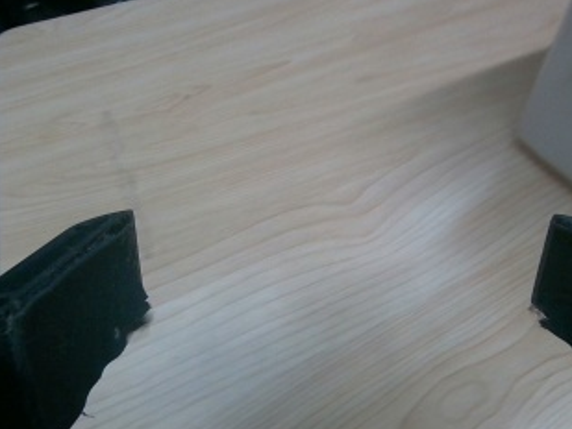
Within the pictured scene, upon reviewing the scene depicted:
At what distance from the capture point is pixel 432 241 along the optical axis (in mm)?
223

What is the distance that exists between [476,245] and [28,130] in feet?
1.084

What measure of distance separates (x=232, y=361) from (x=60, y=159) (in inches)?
7.93

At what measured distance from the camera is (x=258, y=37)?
1.232ft

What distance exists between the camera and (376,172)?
26.0cm

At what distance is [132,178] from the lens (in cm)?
27.4

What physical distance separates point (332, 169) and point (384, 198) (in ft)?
0.134

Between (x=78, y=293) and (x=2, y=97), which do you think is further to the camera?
(x=2, y=97)

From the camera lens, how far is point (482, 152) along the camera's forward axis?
264mm

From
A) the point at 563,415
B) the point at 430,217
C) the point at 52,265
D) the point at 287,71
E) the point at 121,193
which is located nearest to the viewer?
the point at 52,265

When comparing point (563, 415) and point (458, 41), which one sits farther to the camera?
point (458, 41)

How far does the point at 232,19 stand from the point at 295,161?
21.4cm

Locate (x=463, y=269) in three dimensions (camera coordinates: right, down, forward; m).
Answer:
(0.095, 0.029, 0.211)

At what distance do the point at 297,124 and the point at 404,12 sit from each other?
0.637 ft

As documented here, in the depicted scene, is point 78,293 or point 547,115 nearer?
point 78,293

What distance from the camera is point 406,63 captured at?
0.333 m

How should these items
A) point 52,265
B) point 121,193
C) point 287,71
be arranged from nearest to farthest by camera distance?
1. point 52,265
2. point 121,193
3. point 287,71

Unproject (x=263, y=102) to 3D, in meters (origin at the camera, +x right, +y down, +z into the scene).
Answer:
(-0.017, -0.088, 0.315)

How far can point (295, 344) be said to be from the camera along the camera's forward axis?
7.63 inches

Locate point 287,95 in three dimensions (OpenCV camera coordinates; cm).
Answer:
(0.2, -9.5, 31.8)

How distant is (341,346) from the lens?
0.627 ft

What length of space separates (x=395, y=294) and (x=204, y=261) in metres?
0.105

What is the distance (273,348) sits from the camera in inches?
7.62
